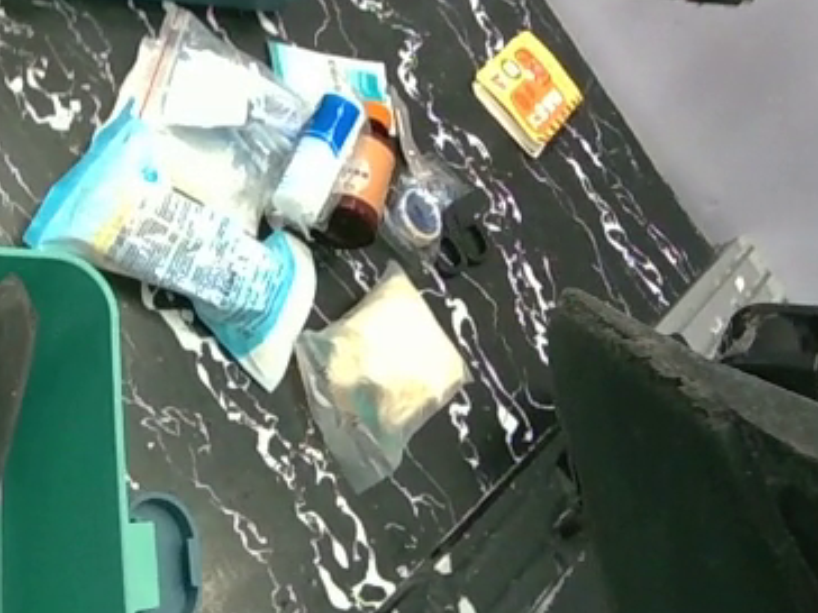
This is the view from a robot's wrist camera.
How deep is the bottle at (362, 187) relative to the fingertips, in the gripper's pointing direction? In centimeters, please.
26.0
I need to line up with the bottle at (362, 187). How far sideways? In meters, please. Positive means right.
+0.041
